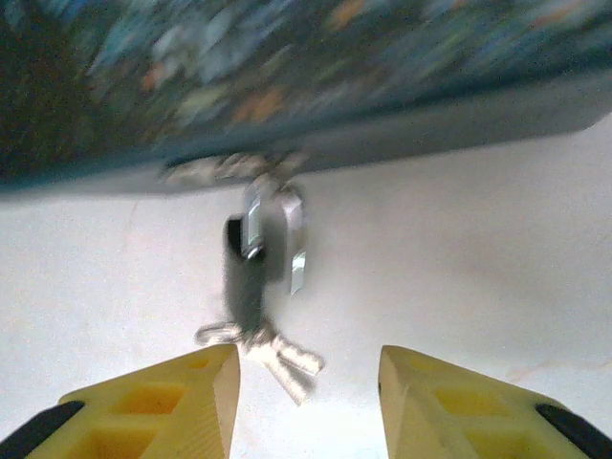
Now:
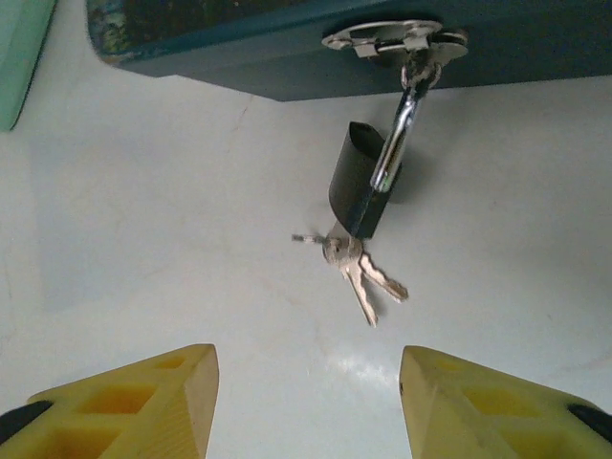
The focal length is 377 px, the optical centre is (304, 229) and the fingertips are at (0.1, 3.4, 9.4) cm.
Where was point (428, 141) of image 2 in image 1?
[309, 219]
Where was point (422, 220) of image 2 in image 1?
[323, 286]
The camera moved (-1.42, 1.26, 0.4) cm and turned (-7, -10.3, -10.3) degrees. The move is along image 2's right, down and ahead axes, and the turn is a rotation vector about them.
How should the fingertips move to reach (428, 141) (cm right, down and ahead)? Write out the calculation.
Same point in image 1: (309, 219)
Lens distortion: small
With the camera's turn undone = (309, 219) rotated by (7, 10.3, 10.3) degrees = (384, 179)
Shift in x = 384 - 428 = -44 px
Pixels from centre = 384 - 304 = 80 px
Depth = (focal length * move right - pixels from centre * move ahead) / shift = (377 * (-1.42) - 80 * 0.4) / (-44) = (-535.34 - 32) / (-44) = -567.34 / (-44) = 12.9 cm
Right of the camera = (x - centre x) * depth / focal length = (428 - 304) * 12.9 / 377 = 4.2 cm
Down from the camera = (y - centre y) * depth / focal length = (141 - 229) * 12.9 / 377 = -3.0 cm
Offset = (right, down, depth) - fingertips = (4.2, -3.0, 12.9) - (0.1, 3.4, 9.4) = (4.1, -6.4, 3.5) cm
If I closed now, would that point be between the fingertips? no
